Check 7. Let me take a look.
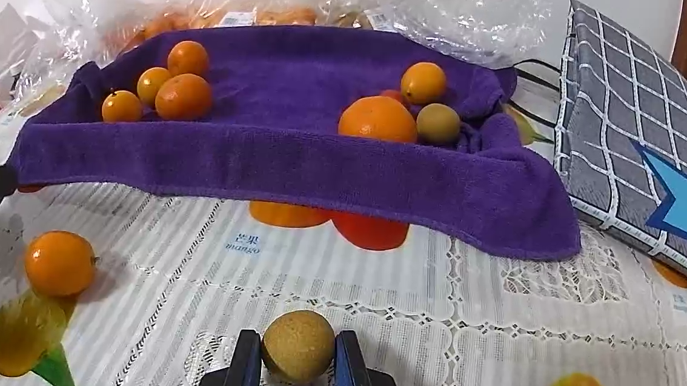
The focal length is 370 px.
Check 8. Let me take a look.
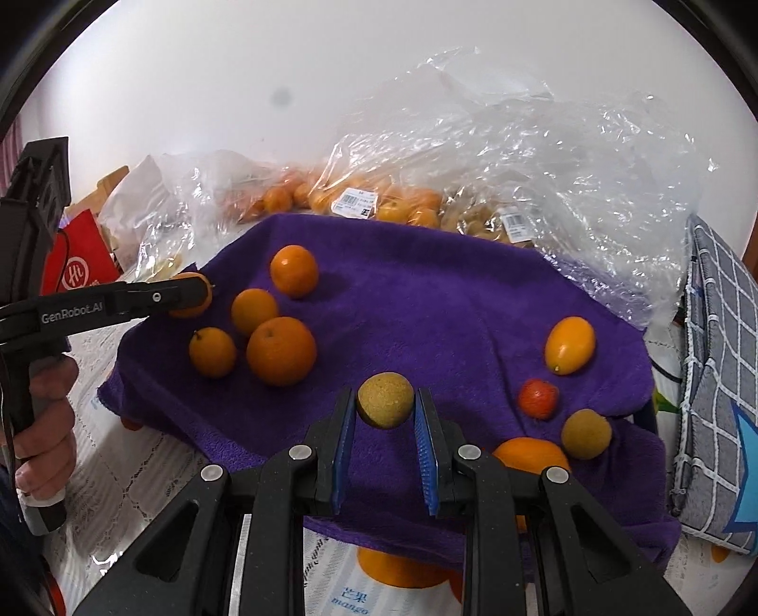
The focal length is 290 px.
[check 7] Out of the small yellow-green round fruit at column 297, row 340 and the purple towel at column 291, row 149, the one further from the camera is the purple towel.
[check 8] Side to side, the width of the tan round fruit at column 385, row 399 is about 0.9 inches.
